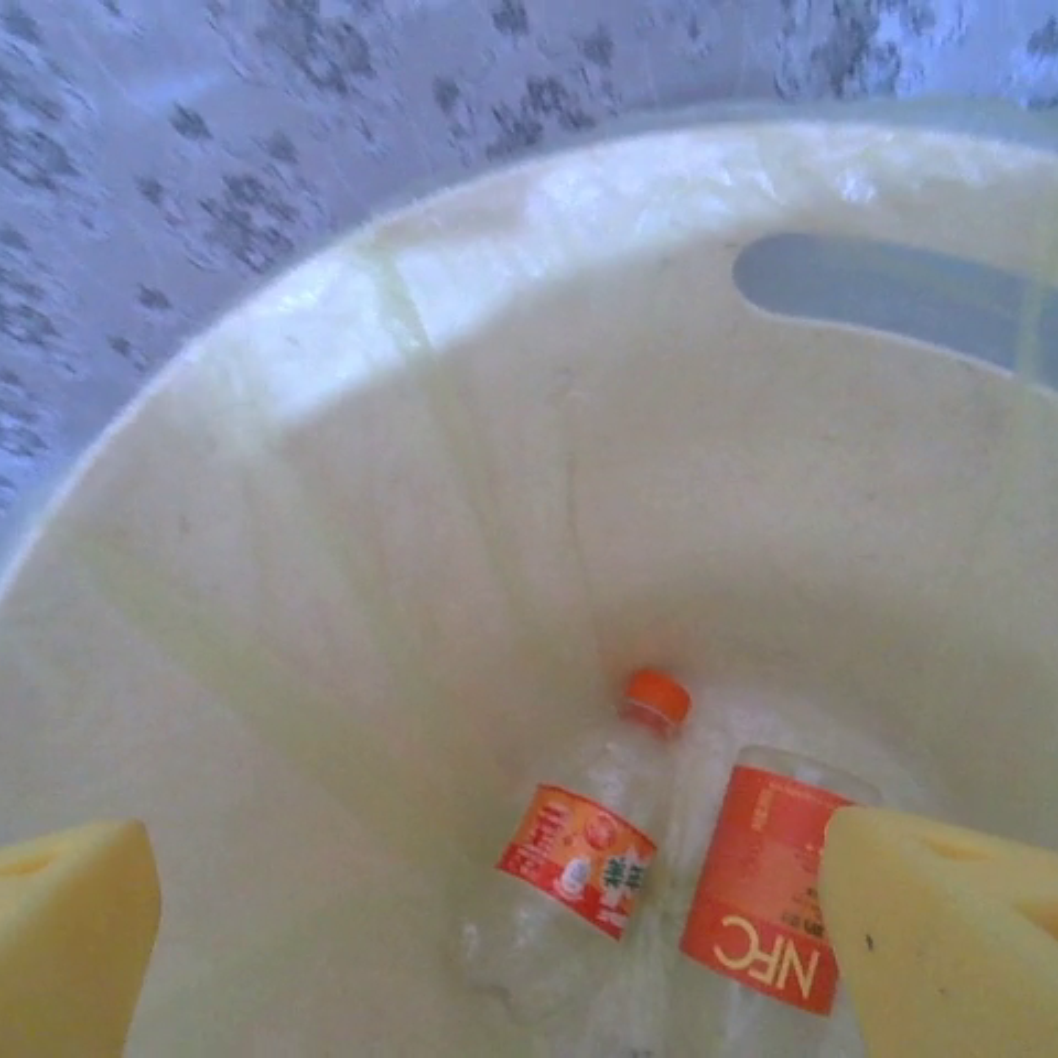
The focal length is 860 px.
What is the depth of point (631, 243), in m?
0.208
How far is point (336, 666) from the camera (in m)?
0.273
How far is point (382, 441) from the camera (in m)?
0.237
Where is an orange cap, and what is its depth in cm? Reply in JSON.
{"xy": [655, 688], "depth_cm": 40.2}
